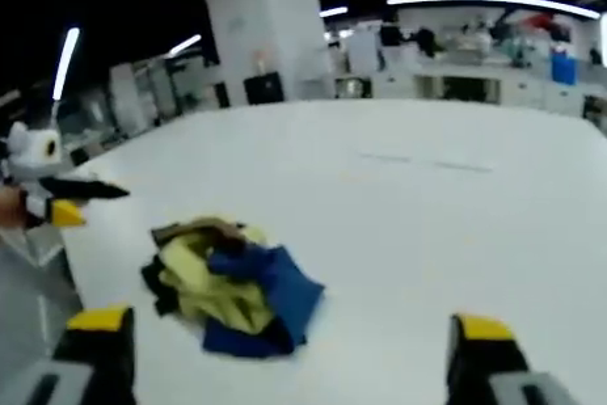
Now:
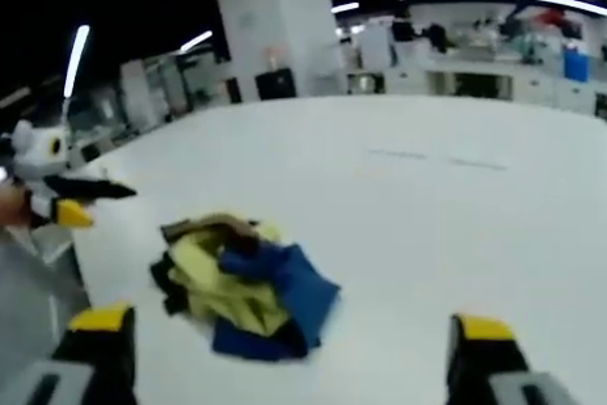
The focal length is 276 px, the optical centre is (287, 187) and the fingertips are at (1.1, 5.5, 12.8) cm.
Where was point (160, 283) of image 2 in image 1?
[151, 285]
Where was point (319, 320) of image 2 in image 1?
[304, 318]
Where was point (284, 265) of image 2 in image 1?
[270, 266]
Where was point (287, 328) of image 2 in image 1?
[273, 326]
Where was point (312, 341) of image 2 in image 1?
[298, 339]
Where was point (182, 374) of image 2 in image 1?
[175, 372]
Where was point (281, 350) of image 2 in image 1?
[268, 348]
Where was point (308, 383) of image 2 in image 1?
[296, 381]
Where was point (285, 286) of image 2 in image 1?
[271, 285]
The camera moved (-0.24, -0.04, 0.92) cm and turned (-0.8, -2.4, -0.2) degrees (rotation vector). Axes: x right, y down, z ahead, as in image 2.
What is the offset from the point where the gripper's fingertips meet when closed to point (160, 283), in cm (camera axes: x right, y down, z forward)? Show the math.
Same point in image 1: (151, 285)
Lens distortion: too large to triangulate
Depth by eye ~ 29.6 cm
Right of the camera ~ -15.4 cm
Down from the camera ~ 11.8 cm
From the fingertips = (right, down, depth) - fingertips = (-15.4, 11.8, 29.6) - (1.1, 5.5, 12.8) = (-16.5, 6.3, 16.8) cm
Between the fingers? no
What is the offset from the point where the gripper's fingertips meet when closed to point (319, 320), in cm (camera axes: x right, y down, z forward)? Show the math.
Same point in image 1: (304, 318)
Lens distortion: too large to triangulate
Depth by eye ~ 21.5 cm
Right of the camera ~ 2.7 cm
Down from the camera ~ 11.4 cm
From the fingertips = (right, down, depth) - fingertips = (2.7, 11.4, 21.5) - (1.1, 5.5, 12.8) = (1.6, 5.9, 8.7) cm
Between the fingers? no
